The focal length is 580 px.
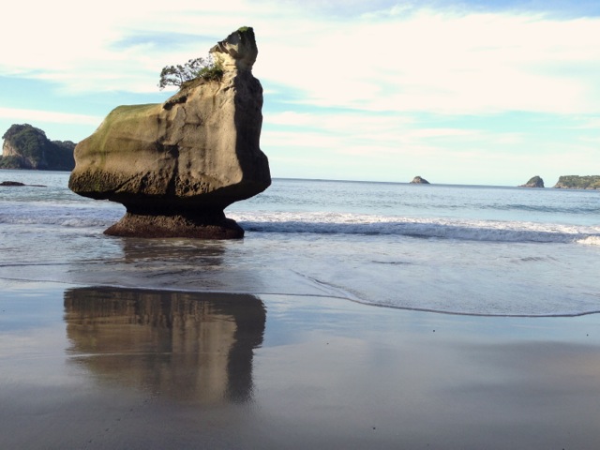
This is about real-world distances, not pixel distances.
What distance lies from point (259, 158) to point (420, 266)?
19.3 feet

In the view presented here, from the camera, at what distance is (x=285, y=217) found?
22.5 m

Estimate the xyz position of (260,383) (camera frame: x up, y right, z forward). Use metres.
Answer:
(-1.14, -0.28, 4.16)

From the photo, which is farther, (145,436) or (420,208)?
(420,208)

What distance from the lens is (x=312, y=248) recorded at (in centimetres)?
1346

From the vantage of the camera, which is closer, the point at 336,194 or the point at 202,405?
the point at 202,405

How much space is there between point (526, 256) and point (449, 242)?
3.43 m

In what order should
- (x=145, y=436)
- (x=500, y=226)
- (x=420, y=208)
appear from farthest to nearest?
(x=420, y=208) → (x=500, y=226) → (x=145, y=436)

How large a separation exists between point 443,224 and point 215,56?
1016cm

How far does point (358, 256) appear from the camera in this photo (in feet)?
39.8

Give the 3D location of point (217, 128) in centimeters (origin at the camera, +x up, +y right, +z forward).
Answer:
(242, -209, 1466)

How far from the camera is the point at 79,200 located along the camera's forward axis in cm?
3183

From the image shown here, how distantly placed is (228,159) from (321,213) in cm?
1173

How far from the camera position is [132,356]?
470 cm

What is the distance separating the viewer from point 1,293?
721 cm

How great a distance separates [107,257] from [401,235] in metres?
9.79

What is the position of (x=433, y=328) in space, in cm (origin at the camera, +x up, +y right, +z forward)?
(-108, 140, 608)

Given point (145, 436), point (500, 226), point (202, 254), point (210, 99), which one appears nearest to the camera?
point (145, 436)

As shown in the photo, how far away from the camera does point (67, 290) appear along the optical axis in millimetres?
7645

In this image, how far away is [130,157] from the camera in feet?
49.5

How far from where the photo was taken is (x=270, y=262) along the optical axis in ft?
35.6

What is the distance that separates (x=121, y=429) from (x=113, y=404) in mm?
366

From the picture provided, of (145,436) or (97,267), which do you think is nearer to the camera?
(145,436)
